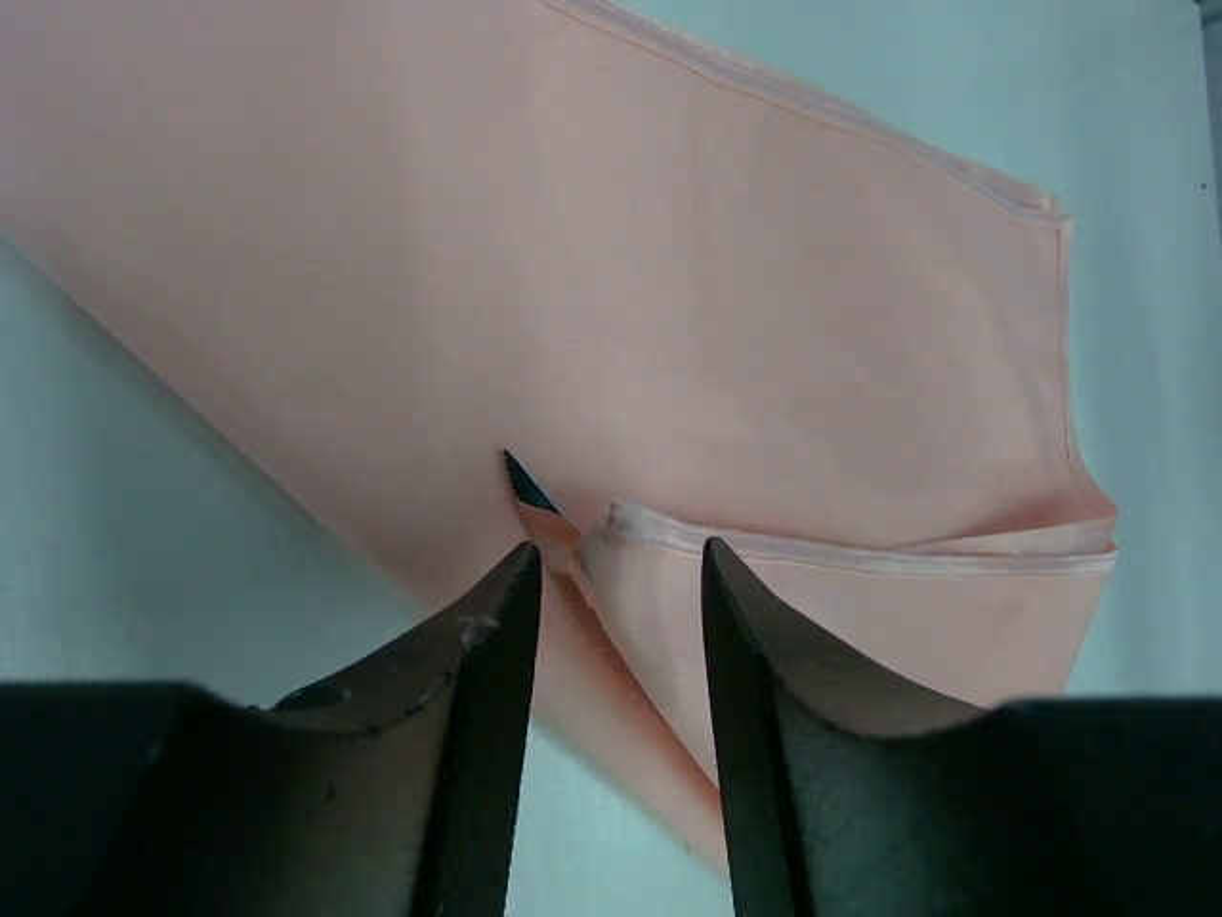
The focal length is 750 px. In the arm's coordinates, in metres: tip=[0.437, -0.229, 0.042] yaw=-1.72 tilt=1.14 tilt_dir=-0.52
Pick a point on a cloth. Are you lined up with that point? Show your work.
Cloth: at (422, 237)
Where the gripper would land if lowered straight down: (532, 557)
Error right in the picture ~ -0.030 m
Error up in the picture ~ 0.068 m
Picture right, in the arm's axes = (cos(yaw), sin(yaw)) = (cos(-1.72), sin(-1.72)) = (-0.149, -0.989)
Picture up, in the arm's axes = (-sin(yaw), cos(yaw)) = (0.989, -0.149)
Move = error right * picture right + error up * picture up = -0.030 * (-0.149, -0.989) + 0.068 * (0.989, -0.149) = (0.072, 0.020) m
New position = tip + move = (0.437, -0.229) + (0.072, 0.020) = (0.509, -0.209) m
Length of the move = sqrt(0.072**2 + 0.020**2) = 0.075 m
Lined up (within 0.02 m)? 0.075 >= 0.02, so no
